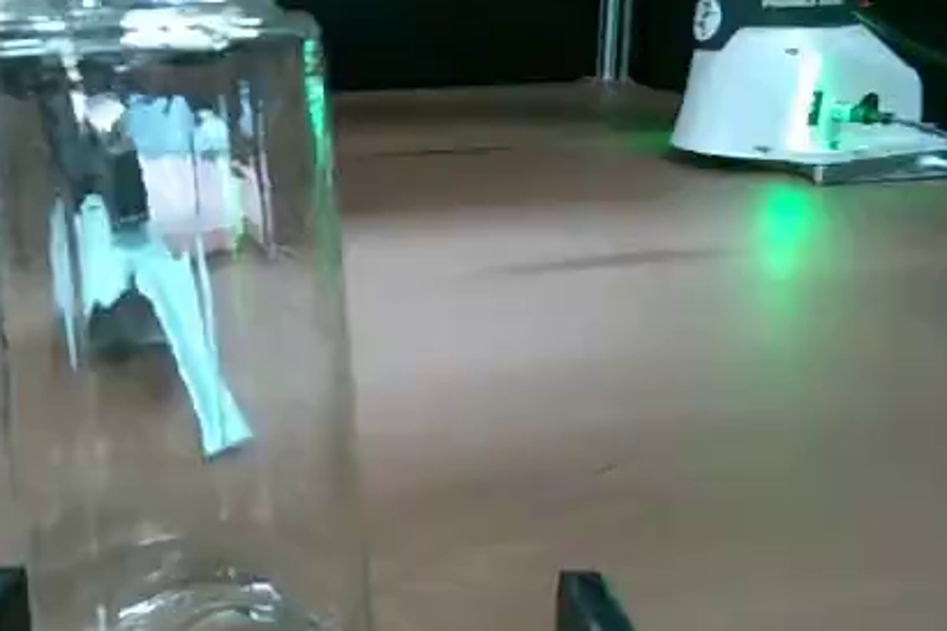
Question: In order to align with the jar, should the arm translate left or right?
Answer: My answer: left.

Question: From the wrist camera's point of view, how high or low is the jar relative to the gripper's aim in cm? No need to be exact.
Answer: 8 centimetres up relative to the gripper axis.

